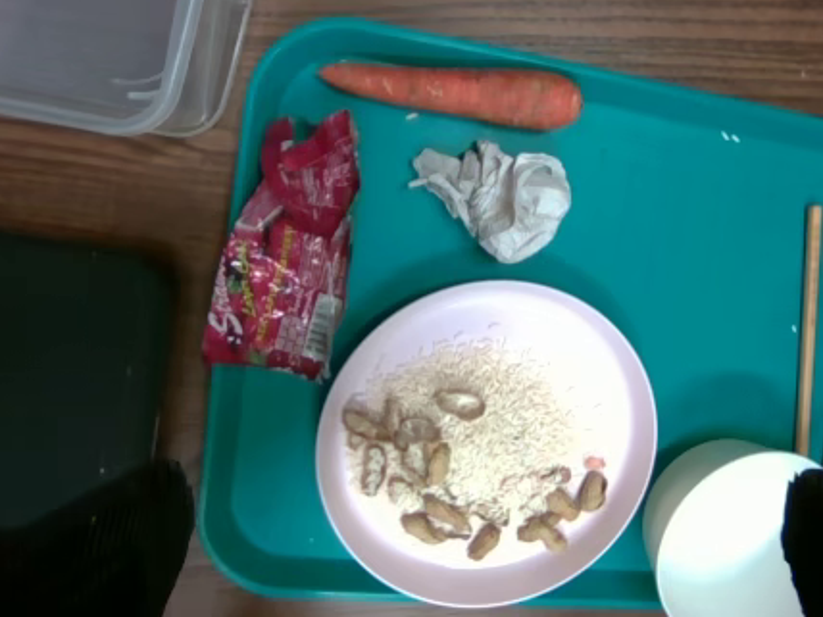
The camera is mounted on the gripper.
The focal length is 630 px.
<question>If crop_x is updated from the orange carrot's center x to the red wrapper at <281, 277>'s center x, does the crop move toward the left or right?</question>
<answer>left</answer>
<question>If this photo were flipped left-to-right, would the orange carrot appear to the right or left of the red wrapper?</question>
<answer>left</answer>
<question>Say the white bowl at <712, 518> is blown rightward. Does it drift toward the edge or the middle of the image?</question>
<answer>the edge</answer>
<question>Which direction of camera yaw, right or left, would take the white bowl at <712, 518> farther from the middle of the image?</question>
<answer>left</answer>
